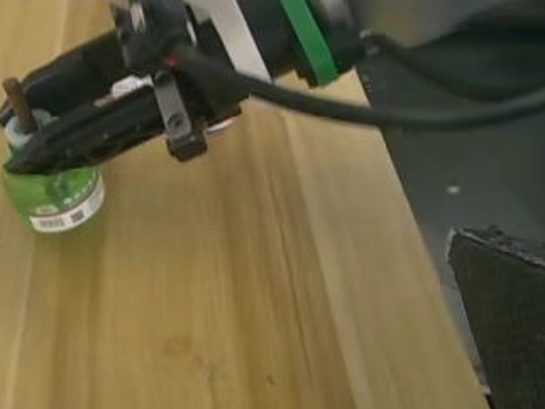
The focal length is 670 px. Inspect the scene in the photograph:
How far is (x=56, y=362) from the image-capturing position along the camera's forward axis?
261 mm

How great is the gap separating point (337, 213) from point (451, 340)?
0.265 ft

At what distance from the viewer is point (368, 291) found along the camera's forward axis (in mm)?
308

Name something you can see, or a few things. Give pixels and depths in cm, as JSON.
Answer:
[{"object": "bottle", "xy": [55, 198], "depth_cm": 28.4}]

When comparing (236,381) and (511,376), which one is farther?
(236,381)

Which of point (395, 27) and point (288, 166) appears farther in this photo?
point (288, 166)

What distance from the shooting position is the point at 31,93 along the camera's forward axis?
26.1 centimetres

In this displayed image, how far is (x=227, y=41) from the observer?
23.4 centimetres

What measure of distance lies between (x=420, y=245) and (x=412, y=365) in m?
0.07

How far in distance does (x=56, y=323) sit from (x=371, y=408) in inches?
5.13

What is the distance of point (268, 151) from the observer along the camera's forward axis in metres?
0.37

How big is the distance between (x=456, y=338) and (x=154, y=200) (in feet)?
0.49

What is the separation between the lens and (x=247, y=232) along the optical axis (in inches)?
12.74

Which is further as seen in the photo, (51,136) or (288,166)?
(288,166)

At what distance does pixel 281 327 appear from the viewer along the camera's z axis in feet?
0.94

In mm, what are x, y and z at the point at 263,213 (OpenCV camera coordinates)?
(-6, 4, 334)

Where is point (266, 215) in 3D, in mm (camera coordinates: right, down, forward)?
(-4, 5, 334)

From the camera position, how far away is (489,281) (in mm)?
98
